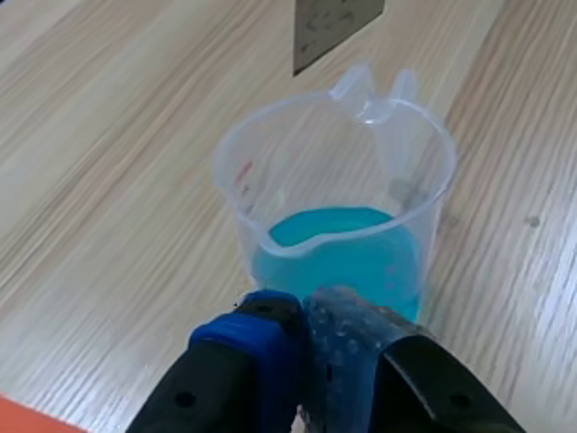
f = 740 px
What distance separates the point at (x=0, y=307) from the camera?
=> Its depth is about 365 mm.
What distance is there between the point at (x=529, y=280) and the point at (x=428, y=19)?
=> I'd say 249 mm.
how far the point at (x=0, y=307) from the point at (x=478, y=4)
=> Best guess: 384 mm.
